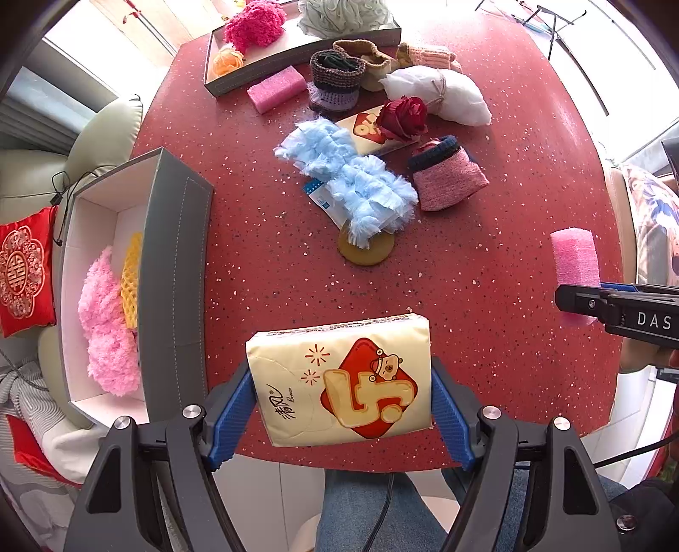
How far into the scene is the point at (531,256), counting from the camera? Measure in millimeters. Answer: Roughly 222 millimeters.
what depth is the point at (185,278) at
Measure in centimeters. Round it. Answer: 22 centimeters from the camera.
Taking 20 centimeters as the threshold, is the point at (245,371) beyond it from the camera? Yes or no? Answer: No
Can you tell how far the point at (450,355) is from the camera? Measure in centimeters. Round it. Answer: The depth is 23 centimeters.
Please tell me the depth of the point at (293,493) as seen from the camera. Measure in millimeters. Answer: 784 millimeters.
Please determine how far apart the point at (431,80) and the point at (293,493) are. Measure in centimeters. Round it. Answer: Straight line: 120 centimeters.
